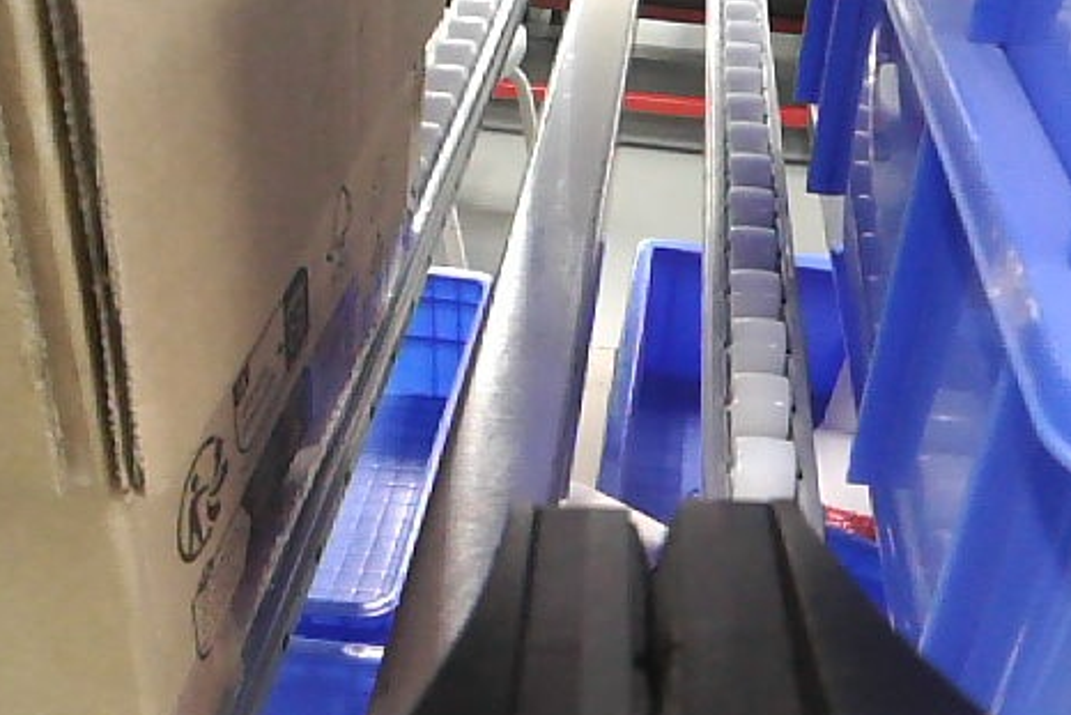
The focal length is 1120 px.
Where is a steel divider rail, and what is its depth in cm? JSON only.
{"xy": [568, 237], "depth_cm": 45.9}
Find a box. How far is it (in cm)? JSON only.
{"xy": [159, 214], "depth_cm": 19.6}
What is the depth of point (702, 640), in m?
0.088
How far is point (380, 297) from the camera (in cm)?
44.0
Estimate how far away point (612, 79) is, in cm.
60.5
